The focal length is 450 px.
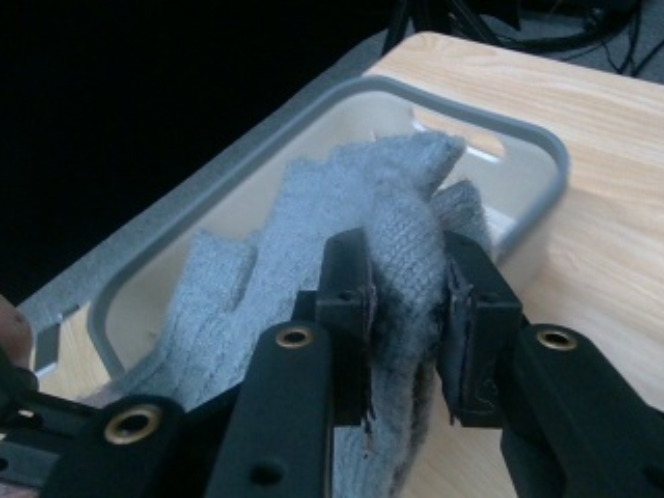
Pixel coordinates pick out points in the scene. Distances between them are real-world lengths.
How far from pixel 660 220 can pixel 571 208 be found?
55 millimetres

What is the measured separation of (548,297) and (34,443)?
275 millimetres

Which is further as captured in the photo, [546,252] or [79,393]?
[79,393]

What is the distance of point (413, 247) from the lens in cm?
9.4

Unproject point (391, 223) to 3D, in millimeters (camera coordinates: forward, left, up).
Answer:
(99, -13, 6)

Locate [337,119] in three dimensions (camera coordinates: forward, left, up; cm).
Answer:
(35.8, -0.5, 10.3)

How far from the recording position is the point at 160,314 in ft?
1.087

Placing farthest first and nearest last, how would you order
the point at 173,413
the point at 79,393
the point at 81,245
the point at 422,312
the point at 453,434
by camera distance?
the point at 81,245 → the point at 79,393 → the point at 453,434 → the point at 422,312 → the point at 173,413

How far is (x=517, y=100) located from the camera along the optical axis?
400 mm

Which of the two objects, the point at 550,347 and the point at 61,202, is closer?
the point at 550,347

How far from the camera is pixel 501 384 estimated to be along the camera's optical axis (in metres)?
0.074

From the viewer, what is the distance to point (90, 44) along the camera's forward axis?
3.720 feet

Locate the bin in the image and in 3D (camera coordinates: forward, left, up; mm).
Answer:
(538,156), at (259, -122, 55)

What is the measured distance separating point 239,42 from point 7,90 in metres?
0.597

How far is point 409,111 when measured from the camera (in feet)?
1.094

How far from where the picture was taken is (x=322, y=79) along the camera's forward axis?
1541mm

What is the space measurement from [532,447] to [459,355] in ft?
0.066

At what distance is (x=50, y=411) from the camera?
10.6 centimetres
